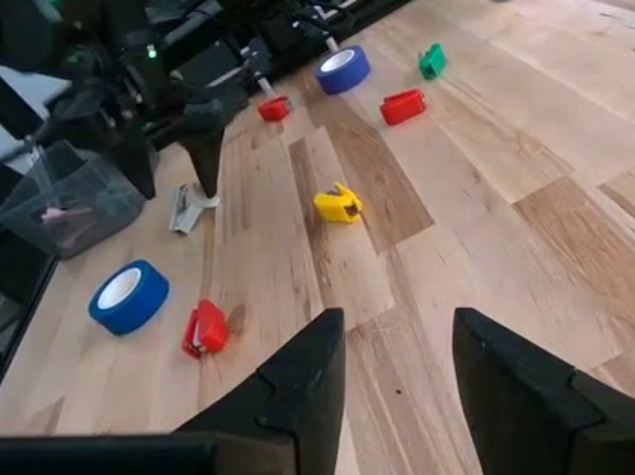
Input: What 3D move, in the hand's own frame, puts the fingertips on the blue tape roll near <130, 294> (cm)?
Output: It's 19.3 cm to the left, 11.9 cm down and 25.1 cm forward in the gripper's frame.
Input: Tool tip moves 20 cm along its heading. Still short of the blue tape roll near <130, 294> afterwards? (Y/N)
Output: Y
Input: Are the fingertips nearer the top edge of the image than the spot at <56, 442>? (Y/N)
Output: Y.
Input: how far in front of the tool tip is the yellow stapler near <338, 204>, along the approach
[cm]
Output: 24.8 cm more.
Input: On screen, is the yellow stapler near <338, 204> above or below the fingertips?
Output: In the frame, the yellow stapler near <338, 204> is above the fingertips.
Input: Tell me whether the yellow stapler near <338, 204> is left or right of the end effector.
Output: Going by the photo, left.
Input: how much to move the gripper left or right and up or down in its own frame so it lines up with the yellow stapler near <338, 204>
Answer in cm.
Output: The alignment correction needed for the yellow stapler near <338, 204> in gripper coordinates is 2.6 cm to the left and 4.3 cm down.
